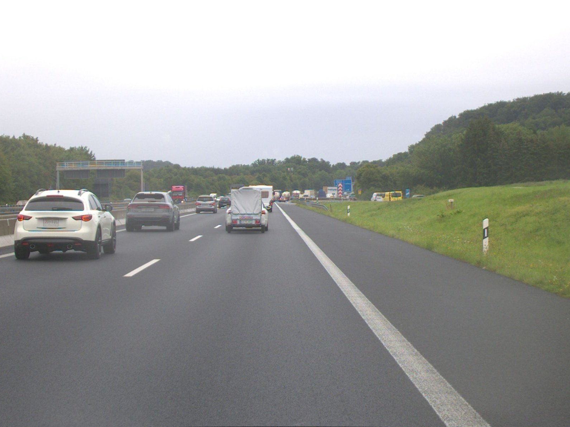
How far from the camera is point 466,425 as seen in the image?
8.15 m

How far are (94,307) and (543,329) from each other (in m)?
5.96

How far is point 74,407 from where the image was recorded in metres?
8.75

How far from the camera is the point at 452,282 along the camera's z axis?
21.4m

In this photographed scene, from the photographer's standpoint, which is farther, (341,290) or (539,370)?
(341,290)

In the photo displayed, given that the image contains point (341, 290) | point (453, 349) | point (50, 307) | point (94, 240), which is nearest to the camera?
point (453, 349)

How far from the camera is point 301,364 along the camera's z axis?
1102 centimetres

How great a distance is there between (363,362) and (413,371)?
946mm

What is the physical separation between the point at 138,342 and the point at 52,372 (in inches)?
87.0

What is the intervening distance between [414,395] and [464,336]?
4.16 m

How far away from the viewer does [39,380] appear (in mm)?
9960

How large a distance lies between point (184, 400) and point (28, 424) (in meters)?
1.42

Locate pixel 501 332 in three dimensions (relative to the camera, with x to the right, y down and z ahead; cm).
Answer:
(242, 133, 1373)

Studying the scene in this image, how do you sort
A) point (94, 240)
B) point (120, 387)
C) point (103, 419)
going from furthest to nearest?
point (94, 240) → point (120, 387) → point (103, 419)

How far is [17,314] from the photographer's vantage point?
599 inches

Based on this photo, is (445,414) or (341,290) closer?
(445,414)

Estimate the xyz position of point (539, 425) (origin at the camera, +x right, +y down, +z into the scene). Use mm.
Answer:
(1702, 1409, 8178)

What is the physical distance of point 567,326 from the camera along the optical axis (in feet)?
47.8

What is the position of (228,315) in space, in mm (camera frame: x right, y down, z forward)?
(-703, 1270, 15308)

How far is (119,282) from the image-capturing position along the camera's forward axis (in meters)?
20.7

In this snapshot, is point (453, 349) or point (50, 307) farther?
point (50, 307)

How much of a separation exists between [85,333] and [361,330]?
10.0ft

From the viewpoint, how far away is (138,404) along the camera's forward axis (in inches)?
355
